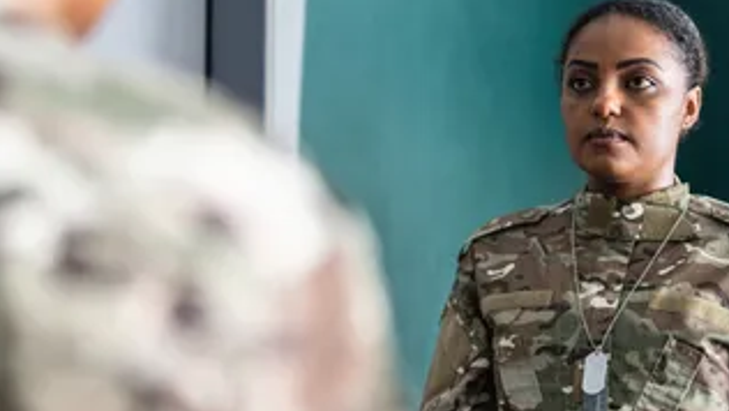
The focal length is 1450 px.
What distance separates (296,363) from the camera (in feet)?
1.09

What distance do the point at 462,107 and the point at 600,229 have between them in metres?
0.14

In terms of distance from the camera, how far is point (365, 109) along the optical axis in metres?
1.12

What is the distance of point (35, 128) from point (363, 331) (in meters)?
0.09

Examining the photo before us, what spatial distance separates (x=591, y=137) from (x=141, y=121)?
2.49 feet

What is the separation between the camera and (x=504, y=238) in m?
1.09

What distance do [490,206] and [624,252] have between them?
0.34 ft

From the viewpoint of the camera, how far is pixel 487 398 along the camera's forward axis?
1083 millimetres

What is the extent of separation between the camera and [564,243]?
3.55ft

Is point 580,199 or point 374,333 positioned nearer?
point 374,333

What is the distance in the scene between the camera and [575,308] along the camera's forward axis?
106 centimetres

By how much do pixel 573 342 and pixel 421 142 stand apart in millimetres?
190

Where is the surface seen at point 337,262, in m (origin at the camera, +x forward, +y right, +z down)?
(0.34, -0.01, 0.01)

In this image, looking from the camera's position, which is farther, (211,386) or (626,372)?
(626,372)

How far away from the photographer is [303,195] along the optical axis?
0.35 meters

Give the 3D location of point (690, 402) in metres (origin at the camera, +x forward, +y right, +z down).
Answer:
(1.01, 0.22, 0.14)

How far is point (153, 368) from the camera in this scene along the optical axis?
1.07 ft

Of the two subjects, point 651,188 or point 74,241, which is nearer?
point 74,241

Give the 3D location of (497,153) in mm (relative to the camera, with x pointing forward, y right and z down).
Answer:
(1079, 98, -38)

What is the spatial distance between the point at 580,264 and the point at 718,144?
13 centimetres

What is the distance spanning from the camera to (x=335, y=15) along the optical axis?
1148 millimetres
